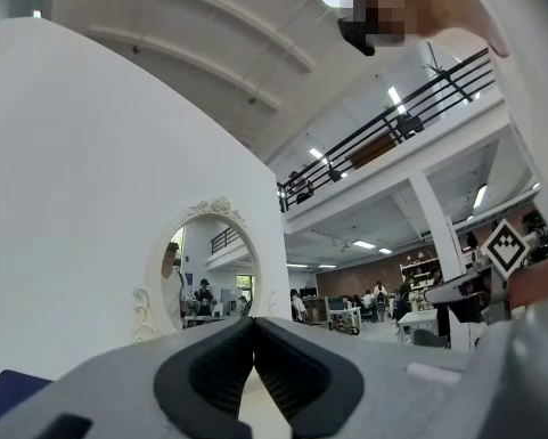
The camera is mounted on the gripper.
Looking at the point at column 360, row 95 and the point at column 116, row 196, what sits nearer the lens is the point at column 116, row 196.
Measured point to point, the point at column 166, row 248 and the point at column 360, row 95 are 5.163 m apart.
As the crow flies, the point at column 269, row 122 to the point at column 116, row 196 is 5.227 m.
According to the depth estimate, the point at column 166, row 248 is 0.571 m from the camera.
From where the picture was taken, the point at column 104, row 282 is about 0.385 m away.
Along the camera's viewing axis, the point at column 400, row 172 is 2.130 m out.
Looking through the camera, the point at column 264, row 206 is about 1.067 m away.
